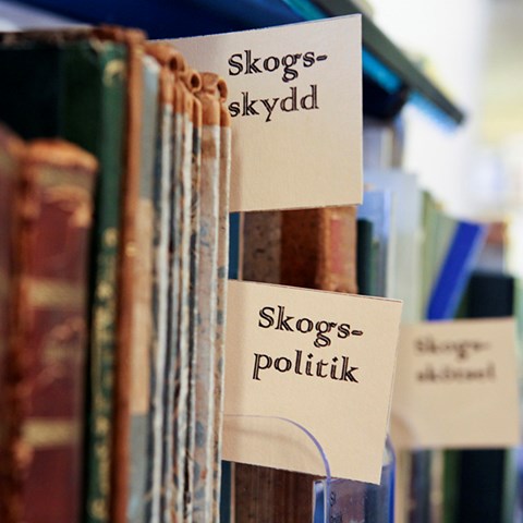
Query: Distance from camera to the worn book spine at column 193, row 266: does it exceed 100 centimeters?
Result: No
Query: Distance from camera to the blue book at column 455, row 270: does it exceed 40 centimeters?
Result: Yes
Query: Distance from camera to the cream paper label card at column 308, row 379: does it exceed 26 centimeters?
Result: Yes
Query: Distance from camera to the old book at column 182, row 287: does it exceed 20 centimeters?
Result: Yes
